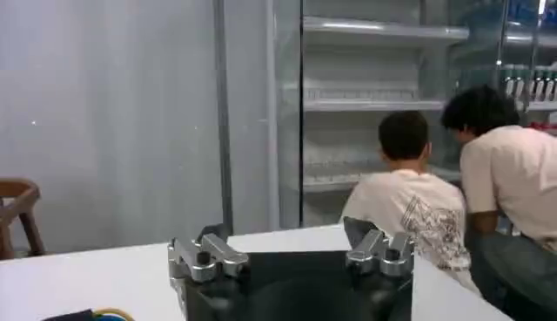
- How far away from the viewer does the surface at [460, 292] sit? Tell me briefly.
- Measured from the camera, the surface at [460, 292] is 0.428 m away.
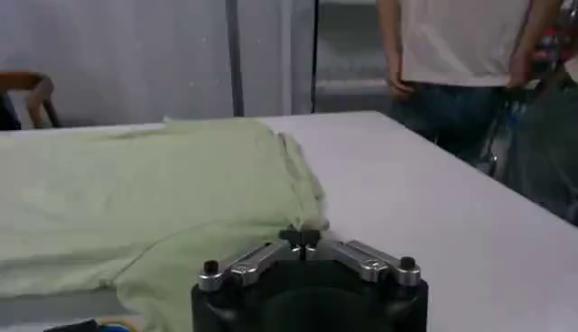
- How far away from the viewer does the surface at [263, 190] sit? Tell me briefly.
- Measured from the camera, the surface at [263, 190] is 0.401 m away.
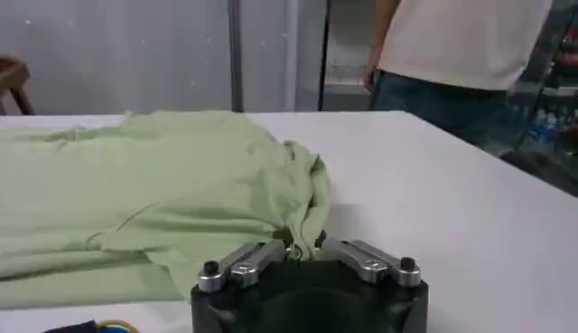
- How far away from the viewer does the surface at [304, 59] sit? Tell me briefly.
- Measured from the camera, the surface at [304, 59] is 1.283 m away.
